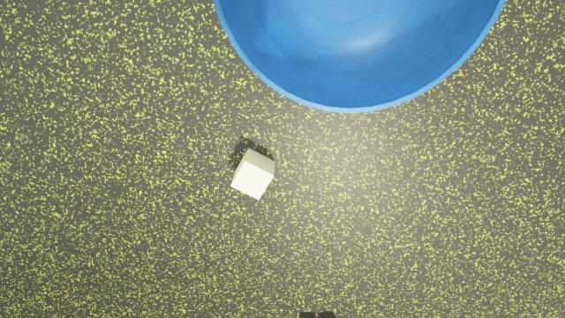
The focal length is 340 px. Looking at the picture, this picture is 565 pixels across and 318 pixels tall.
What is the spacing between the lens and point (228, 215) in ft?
1.021

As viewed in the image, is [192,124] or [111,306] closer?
[192,124]

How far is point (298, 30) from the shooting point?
0.235 m

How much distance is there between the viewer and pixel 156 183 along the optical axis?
0.299 meters

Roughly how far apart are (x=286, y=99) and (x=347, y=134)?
0.057 meters

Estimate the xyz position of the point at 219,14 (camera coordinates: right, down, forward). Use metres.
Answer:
(-0.034, -0.077, 0.184)

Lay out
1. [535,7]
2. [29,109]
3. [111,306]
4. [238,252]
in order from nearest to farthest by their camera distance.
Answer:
[535,7], [29,109], [238,252], [111,306]

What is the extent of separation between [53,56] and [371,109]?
0.763 ft

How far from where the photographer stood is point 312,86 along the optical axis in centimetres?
22.0

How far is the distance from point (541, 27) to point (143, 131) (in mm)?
303

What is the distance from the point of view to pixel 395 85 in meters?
0.214

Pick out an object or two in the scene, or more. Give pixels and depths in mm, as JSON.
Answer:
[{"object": "block", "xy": [253, 174], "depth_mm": 264}]

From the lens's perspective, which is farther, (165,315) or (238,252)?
(165,315)

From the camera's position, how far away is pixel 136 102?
26.8cm

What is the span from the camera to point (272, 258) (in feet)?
1.086

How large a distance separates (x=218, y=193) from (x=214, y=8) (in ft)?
0.487

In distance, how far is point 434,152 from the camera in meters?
0.281

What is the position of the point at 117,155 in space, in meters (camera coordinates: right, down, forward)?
(-0.138, -0.003, 0.288)
